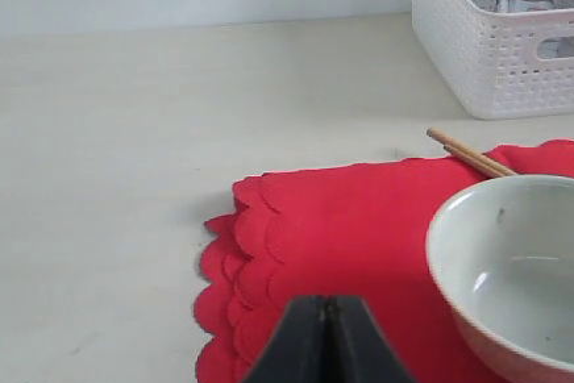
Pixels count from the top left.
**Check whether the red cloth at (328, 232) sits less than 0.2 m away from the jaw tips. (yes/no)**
no

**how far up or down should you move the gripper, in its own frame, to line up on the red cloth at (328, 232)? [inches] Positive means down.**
3.9

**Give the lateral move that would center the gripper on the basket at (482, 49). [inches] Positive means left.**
-4.4

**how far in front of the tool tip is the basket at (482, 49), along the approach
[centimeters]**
36.6

